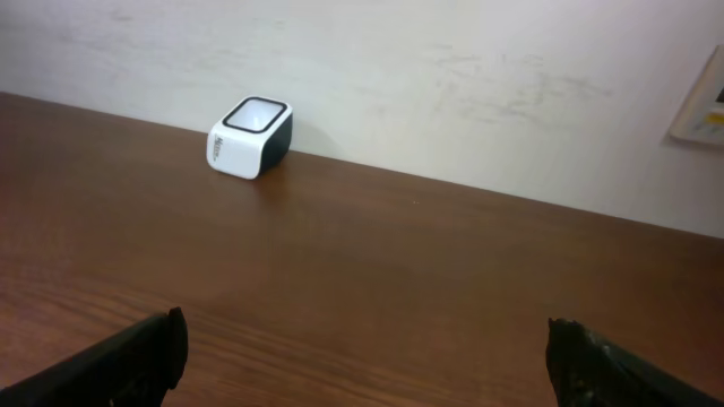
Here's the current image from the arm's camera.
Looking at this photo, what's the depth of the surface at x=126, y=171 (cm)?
50.5 cm
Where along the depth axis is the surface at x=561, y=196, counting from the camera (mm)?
585 mm
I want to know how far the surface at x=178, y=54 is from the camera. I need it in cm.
61.0 cm
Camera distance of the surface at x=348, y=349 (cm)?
29.7 cm
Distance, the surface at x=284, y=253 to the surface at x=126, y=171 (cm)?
28.4 cm
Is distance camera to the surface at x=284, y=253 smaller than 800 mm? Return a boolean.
True
